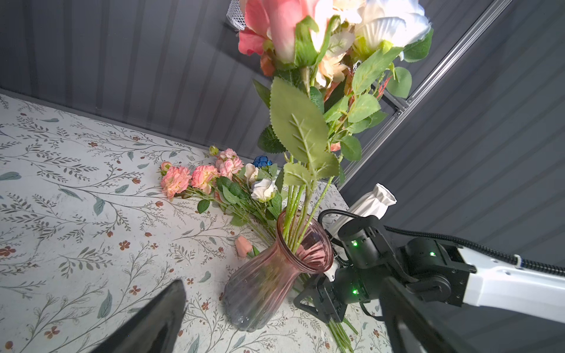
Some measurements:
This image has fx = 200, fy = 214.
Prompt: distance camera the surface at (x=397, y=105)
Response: 83 cm

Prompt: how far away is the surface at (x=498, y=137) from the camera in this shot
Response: 62 cm

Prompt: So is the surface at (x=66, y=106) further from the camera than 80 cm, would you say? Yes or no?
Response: no

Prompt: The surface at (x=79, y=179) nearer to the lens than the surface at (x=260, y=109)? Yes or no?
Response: yes

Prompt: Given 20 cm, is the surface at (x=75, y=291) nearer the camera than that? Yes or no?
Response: no

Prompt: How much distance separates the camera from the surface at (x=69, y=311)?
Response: 26 cm

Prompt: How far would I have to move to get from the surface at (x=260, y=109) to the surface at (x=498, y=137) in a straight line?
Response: 76 cm

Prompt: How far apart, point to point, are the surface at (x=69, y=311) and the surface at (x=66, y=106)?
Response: 49 cm

